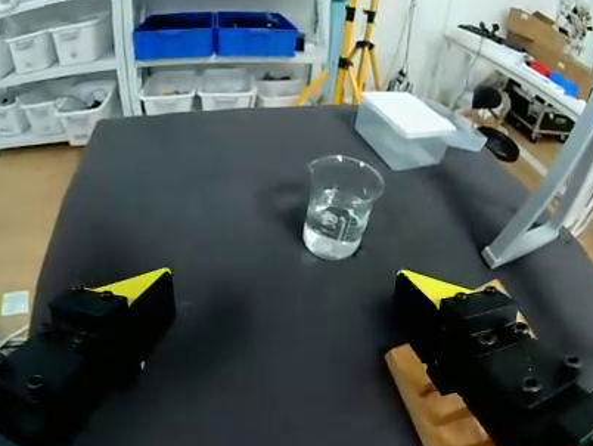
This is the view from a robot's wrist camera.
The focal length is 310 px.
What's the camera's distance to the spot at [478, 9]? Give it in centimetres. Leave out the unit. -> 200
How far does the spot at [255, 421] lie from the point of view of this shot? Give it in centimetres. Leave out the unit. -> 19
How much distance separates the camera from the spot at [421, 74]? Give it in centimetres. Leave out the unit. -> 238
